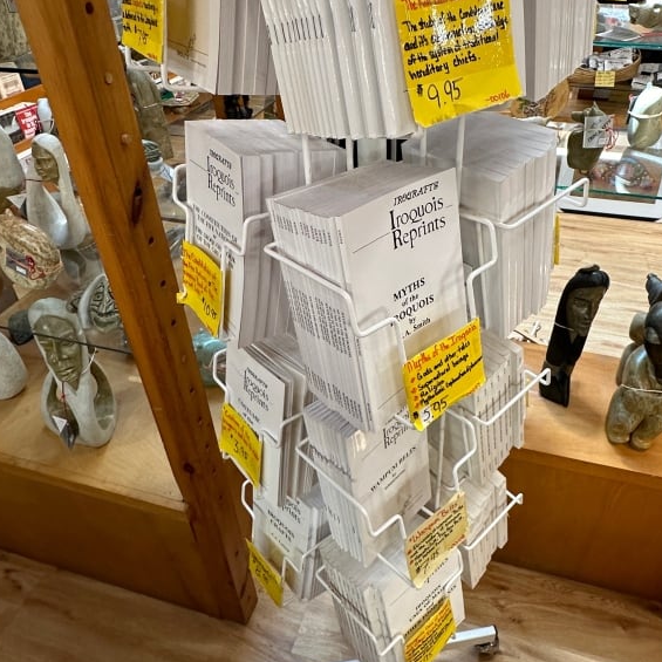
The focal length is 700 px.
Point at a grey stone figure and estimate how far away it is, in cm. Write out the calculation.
Location: (572, 329)
Endpoints: (550, 401), (592, 266)
Span in the image = √((592 - 550)² + (401 - 266)²) = 141 px
Actual span ≈ 17.3 cm
Distance = focal length · actual span / span in the image = 700 · 17.3 / 141 = 85.9 cm
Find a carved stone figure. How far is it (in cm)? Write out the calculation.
Location: (72, 379)
Endpoints: (46, 298), (93, 448)
Span in the image = √((93 - 46)² + (448 - 298)²) = 157 px
Actual span ≈ 19.3 cm
Distance = focal length · actual span / span in the image = 700 · 19.3 / 157 = 86.1 cm
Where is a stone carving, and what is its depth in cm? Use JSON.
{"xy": [653, 367], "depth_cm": 83.1}
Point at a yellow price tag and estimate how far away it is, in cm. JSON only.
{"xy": [456, 46], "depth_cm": 41.9}
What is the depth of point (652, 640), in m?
0.93
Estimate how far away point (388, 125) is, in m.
0.42
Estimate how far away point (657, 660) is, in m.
0.91
